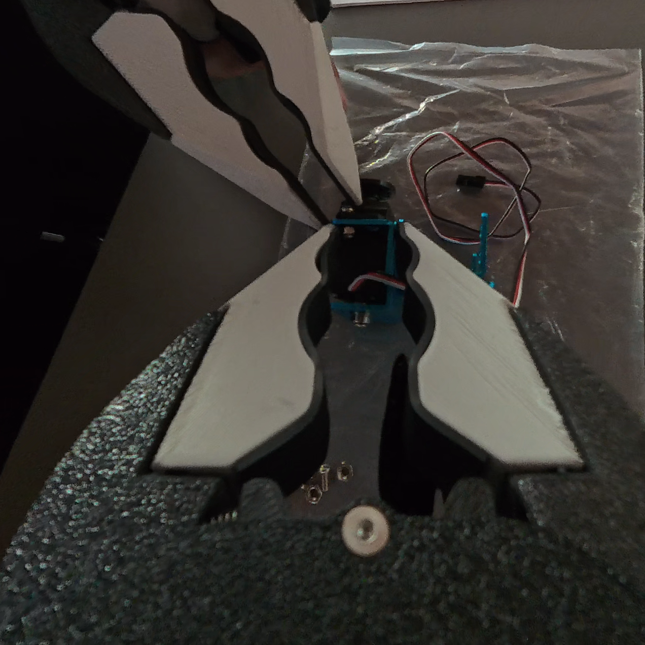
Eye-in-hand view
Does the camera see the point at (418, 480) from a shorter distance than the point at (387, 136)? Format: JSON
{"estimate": true}

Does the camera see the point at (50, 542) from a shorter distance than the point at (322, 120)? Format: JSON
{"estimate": true}

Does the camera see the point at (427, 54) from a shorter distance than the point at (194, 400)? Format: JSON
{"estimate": false}

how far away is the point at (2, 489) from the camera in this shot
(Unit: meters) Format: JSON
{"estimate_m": 0.229}

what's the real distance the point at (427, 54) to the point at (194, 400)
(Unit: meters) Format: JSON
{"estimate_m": 0.236}

